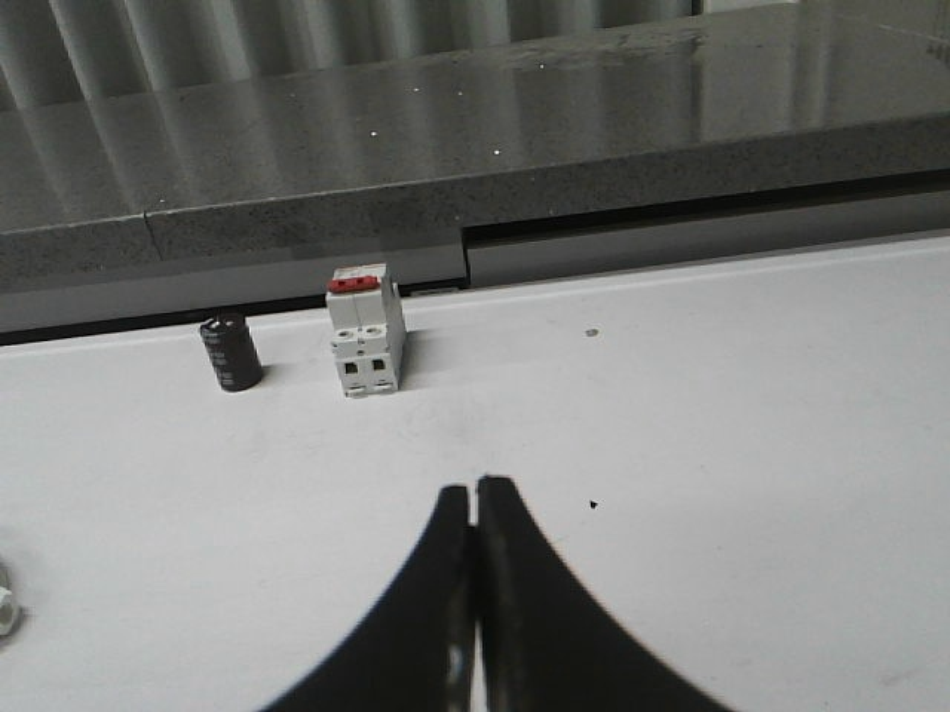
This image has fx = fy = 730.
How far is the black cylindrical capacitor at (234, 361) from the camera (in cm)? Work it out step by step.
True span ≈ 5.2 cm
Opposite edges: (218, 317), (245, 389)
Apparent span = √((245 - 218)² + (389 - 317)²) = 77 px
Distance from the camera = focal length × true span / apparent span = 730 × 5.2 / 77 = 49.3 cm
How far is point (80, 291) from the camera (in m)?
0.589
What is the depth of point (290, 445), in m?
0.436
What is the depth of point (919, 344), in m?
0.437
